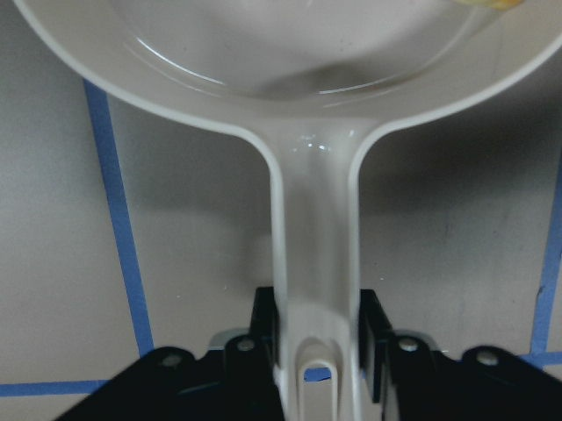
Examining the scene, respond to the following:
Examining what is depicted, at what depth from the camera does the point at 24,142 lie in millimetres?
205

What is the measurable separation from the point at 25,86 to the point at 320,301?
0.17m

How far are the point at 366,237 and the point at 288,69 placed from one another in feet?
0.32

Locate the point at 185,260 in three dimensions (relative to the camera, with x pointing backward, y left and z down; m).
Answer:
(-0.227, 0.057, 0.028)

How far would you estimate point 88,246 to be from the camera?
0.22 m

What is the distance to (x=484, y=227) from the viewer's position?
22.5cm

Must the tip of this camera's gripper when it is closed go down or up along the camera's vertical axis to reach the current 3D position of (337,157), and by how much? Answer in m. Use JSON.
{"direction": "up", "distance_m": 0.058}

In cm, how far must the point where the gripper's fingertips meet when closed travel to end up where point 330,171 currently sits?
5.3

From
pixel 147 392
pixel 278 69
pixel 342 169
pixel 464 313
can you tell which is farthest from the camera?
pixel 464 313

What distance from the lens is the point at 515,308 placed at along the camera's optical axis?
0.793 feet

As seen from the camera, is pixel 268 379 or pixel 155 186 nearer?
pixel 268 379

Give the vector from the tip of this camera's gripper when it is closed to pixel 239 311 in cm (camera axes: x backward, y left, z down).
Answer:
(-7.9, 4.0, 2.1)

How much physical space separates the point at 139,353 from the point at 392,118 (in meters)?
0.20

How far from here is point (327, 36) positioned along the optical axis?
7.29 inches

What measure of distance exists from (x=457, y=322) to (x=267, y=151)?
17.3cm

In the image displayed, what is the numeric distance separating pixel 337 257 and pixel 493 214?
11.9 cm

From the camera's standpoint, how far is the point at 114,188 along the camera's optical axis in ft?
0.70

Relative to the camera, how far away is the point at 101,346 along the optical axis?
24.3 cm

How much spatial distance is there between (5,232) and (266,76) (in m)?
0.16

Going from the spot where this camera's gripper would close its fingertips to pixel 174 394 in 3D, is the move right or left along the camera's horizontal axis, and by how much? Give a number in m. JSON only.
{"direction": "left", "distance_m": 0.038}

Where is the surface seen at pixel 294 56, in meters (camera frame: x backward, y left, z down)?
(-0.187, -0.003, -0.070)

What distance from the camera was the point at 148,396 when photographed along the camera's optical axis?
0.296 ft

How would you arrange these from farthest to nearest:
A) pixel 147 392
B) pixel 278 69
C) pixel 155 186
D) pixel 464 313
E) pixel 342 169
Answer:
pixel 464 313, pixel 155 186, pixel 278 69, pixel 342 169, pixel 147 392

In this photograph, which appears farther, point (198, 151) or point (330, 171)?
point (198, 151)

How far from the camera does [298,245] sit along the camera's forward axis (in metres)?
0.15

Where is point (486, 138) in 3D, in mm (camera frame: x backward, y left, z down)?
(-210, -101, -37)
